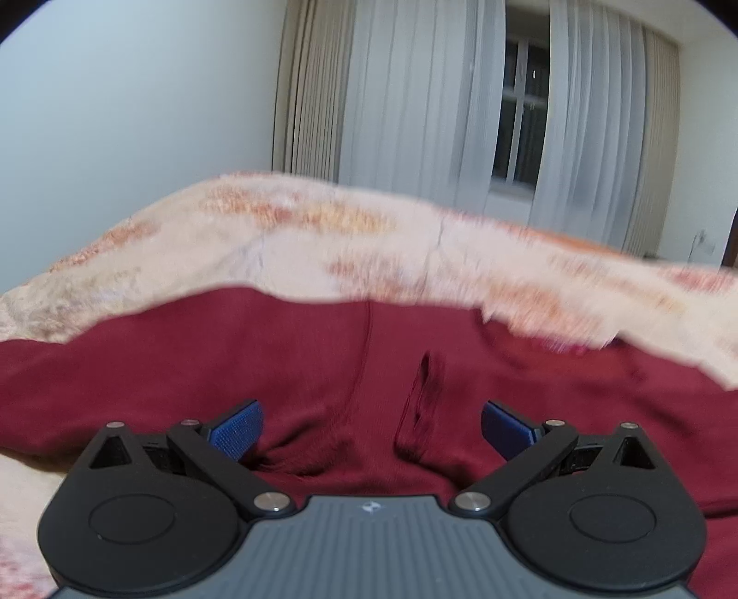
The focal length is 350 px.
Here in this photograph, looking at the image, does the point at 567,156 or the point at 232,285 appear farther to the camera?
the point at 567,156

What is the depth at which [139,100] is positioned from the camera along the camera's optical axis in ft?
3.385

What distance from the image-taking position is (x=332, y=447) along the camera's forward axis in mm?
157

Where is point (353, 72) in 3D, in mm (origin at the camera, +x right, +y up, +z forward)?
(-139, 1836, 2055)

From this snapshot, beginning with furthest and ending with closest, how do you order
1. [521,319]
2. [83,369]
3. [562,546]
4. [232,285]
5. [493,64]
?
[493,64] → [521,319] → [232,285] → [83,369] → [562,546]

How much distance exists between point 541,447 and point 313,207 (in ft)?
1.570

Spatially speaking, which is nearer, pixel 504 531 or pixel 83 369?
pixel 504 531

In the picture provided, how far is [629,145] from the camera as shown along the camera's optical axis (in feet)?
5.996

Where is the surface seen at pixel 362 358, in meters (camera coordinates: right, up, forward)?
(-0.006, -0.026, 0.233)

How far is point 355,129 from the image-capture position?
2.265 metres

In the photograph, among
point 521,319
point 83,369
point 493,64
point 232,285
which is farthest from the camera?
point 493,64

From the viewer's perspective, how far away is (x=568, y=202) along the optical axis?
2176 millimetres

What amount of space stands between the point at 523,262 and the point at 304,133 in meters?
2.383

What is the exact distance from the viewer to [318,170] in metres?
2.408

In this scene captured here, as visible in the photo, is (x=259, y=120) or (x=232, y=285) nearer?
(x=232, y=285)

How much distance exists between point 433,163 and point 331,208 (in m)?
2.093

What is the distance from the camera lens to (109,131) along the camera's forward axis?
94.4 centimetres

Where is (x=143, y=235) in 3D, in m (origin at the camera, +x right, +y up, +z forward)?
(-0.294, 0.108, 0.361)

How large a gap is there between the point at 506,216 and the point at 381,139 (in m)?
1.092

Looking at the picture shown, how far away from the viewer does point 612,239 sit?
2198 millimetres

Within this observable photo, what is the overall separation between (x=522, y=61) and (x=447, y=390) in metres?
3.531

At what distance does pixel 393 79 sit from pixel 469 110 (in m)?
0.602

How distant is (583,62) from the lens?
1637mm
